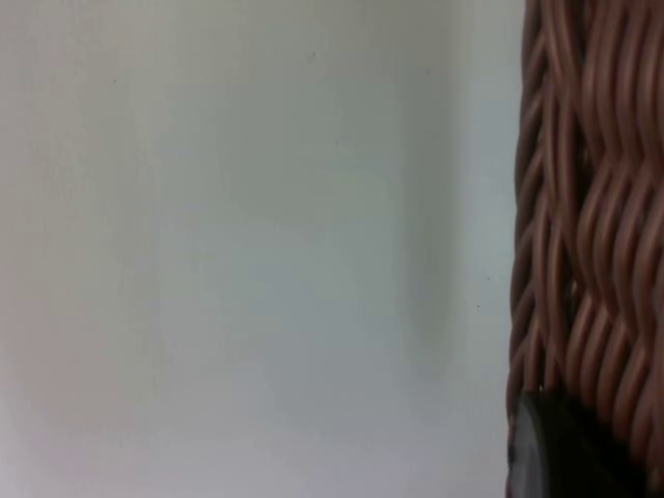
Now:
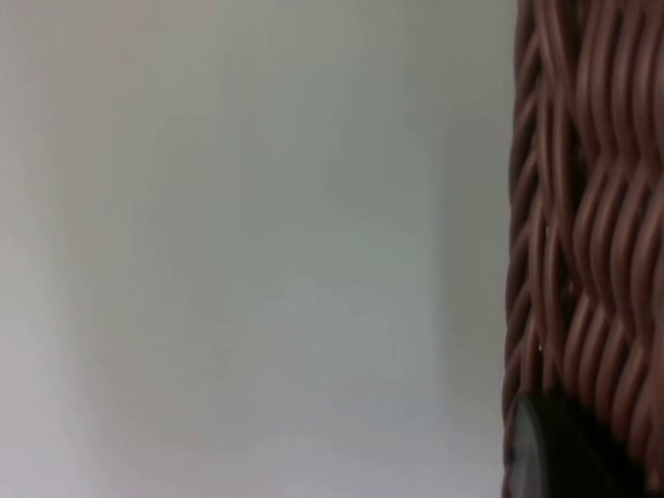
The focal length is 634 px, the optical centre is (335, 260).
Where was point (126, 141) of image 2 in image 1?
[14, 86]
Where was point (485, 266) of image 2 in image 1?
[385, 202]
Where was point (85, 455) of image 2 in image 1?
out of view
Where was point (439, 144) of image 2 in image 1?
[331, 86]
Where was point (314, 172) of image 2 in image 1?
[209, 114]
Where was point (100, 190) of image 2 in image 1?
out of view
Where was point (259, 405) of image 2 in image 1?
[172, 341]
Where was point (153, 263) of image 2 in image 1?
[51, 205]
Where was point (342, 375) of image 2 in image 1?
[253, 310]
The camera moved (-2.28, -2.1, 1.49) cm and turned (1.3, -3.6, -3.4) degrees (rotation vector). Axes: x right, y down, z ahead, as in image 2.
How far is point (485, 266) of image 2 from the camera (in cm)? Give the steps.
Same point in image 1: (385, 202)
Lens distortion: small
With the camera's turn undone = (385, 202) rotated by (-1.3, 3.6, 3.4) degrees = (428, 220)
Parallax in x = 428 - 485 = -57 px
Pixels from centre = 428 - 335 = 93 px
Depth = (focal length · move right - pixels from centre · move ahead) / parallax = (634 · (-2.28) - 93 · 1.49) / (-57) = (-1445.52 - 138.57) / (-57) = -1584.09 / (-57) = 27.8 cm
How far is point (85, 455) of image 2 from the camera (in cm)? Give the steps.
Same point in image 1: out of view, so can't triangulate
Estimated depth ≈ 22.6 cm
